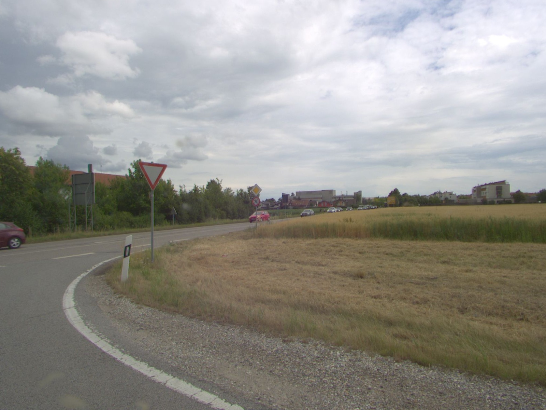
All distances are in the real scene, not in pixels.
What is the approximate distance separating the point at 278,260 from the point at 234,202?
176ft

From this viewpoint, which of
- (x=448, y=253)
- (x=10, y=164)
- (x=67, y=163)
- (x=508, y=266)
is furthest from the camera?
(x=67, y=163)

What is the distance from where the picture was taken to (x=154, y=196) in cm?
4226

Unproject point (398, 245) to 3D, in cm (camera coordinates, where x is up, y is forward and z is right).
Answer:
(-155, 1345, 497)

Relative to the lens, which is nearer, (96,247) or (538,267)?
(538,267)

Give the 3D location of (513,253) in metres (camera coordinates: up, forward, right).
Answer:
(-1.52, 11.08, 7.82)

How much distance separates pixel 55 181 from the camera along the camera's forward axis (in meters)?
34.9

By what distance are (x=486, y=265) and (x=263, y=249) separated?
6941 millimetres

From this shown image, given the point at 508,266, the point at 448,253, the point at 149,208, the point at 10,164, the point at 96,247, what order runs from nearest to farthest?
the point at 508,266 < the point at 448,253 < the point at 96,247 < the point at 10,164 < the point at 149,208

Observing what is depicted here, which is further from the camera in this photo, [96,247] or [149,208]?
[149,208]

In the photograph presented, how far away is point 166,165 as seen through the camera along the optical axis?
9.46 m

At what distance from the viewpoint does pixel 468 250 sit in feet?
39.4

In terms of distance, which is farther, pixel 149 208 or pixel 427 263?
pixel 149 208

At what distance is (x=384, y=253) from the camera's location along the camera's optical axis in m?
11.6

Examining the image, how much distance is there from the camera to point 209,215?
53249 mm

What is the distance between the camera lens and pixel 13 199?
27.0m

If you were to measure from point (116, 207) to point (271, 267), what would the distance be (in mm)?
34492

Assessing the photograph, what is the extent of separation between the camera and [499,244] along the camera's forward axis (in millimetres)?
13426

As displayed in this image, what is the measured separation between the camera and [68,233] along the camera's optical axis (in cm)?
2533

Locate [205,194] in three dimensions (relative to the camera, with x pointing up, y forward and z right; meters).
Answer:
(1.85, 63.11, -12.83)

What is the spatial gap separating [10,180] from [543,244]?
3574cm

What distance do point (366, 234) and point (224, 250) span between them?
7.60 metres

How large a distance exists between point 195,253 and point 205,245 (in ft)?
6.71
